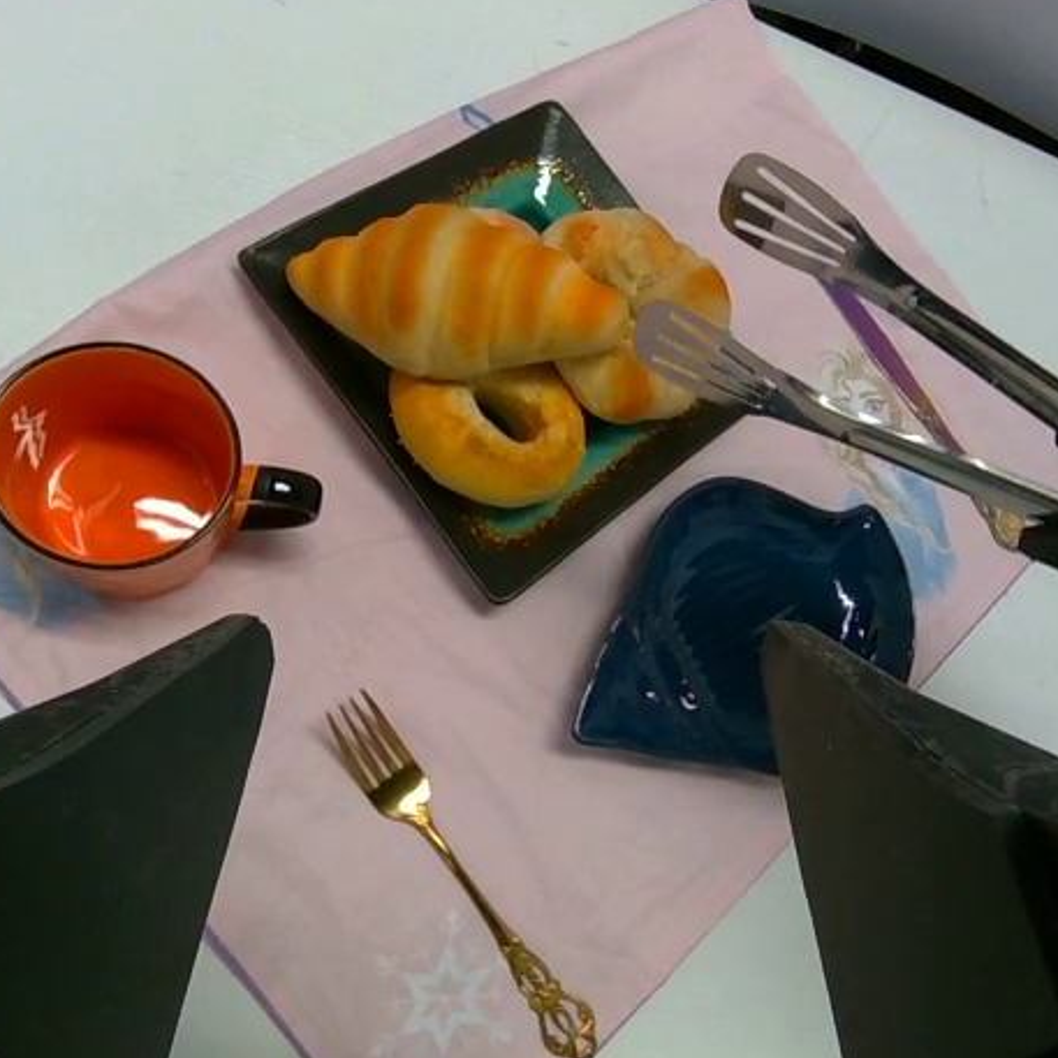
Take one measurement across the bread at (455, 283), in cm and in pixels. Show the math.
Actual span: about 7.4 cm
Edges: (440, 205), (474, 375)
Span in the image = sqrt((474 - 440)^2 + (375 - 205)^2) = 173 px
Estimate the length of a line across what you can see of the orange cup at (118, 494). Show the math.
Actual span: about 8.6 cm
Edges: (54, 566), (213, 391)
Span in the image = sqrt((213 - 54)^2 + (566 - 391)^2) = 236 px
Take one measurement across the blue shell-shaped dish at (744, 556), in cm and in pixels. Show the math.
Actual span: about 14.5 cm
Edges: (727, 766), (787, 497)
Span in the image = sqrt((787 - 727)^2 + (766 - 497)^2) = 276 px
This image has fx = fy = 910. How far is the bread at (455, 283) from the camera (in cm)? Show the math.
Distance = focal length * actual span / span in the image = 910 * 7.4 / 173 = 38.9 cm
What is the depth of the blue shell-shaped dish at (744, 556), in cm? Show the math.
Distance = focal length * actual span / span in the image = 910 * 14.5 / 276 = 47.8 cm
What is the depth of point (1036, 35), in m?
0.61
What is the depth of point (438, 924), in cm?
40.8
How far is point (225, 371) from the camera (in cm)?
42.7
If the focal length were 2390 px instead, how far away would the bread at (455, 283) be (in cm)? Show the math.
Distance = focal length * actual span / span in the image = 2390 * 7.4 / 173 = 102.2 cm
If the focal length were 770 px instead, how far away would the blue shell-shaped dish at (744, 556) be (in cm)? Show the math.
Distance = focal length * actual span / span in the image = 770 * 14.5 / 276 = 40.5 cm
